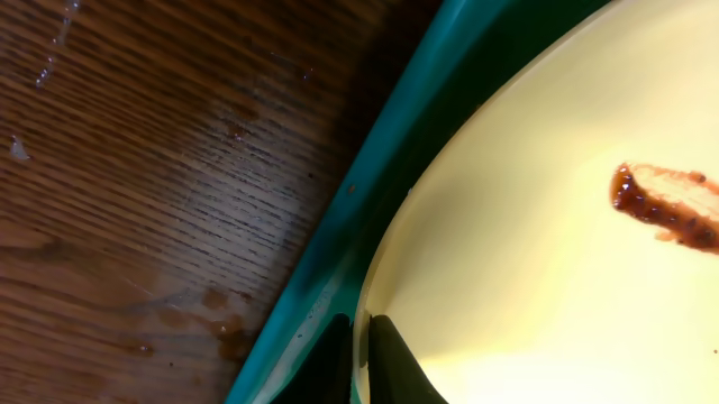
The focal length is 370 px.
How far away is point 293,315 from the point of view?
11.5 cm

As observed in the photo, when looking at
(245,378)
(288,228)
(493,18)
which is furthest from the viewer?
(245,378)

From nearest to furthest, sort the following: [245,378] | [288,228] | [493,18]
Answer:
[493,18] < [288,228] < [245,378]

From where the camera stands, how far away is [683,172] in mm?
89

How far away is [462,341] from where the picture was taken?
0.360 feet

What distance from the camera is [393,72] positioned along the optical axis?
0.268ft

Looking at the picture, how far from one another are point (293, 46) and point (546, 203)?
7.2cm

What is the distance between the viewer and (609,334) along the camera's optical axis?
4.39 inches

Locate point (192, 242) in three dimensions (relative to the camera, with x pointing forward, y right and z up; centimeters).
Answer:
(10.4, -4.9, -1.1)

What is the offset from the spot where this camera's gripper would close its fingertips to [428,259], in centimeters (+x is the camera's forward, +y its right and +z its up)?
(0.4, 1.9, 1.8)

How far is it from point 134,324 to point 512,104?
132 mm

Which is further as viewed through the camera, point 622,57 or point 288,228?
point 288,228

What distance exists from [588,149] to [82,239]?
13.7 centimetres

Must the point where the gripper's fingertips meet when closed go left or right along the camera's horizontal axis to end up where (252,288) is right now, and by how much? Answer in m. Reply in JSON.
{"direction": "left", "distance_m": 0.033}

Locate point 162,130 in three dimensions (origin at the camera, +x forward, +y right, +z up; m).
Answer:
(0.088, -0.049, 0.018)

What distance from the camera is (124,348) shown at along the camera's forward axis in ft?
0.41

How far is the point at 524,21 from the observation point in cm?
7.6

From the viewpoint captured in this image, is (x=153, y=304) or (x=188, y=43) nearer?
(x=188, y=43)

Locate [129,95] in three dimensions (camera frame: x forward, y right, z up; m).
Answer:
(0.084, -0.054, 0.025)

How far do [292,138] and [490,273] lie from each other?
64mm

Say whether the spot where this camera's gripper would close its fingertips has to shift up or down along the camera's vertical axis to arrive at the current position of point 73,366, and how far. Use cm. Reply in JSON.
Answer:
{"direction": "down", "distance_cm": 2.5}

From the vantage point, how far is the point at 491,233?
96mm

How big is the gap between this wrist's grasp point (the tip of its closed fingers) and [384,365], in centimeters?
2.8

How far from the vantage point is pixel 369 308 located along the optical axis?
3.95 inches

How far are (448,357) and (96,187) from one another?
0.11 meters

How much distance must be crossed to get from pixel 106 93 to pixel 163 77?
0.01 meters
